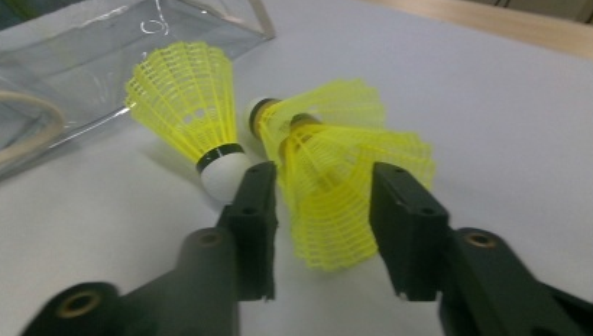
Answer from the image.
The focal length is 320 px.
Query: How far from the camera would you say the point at (483, 175) is? Tell me briefly.
Result: 16.4 cm or so.
Query: Is the point at (343, 73) less than 40 cm out from the lens? (yes/no)
Result: yes
Query: What's the range from the camera to the point at (165, 245)? Tell me briefly.
Result: Around 15.5 cm.
Query: Which is more close to camera, the point at (60, 167) or the point at (362, 116)? Answer in a sentence.
Result: That would be the point at (362, 116).
Query: From the camera's viewpoint, is the point at (502, 212) closer in than the point at (151, 164)? (yes/no)
Result: yes
Query: The point at (343, 73) from the point at (165, 245), distance? Tell me briefly.
Result: Roughly 17.0 cm.
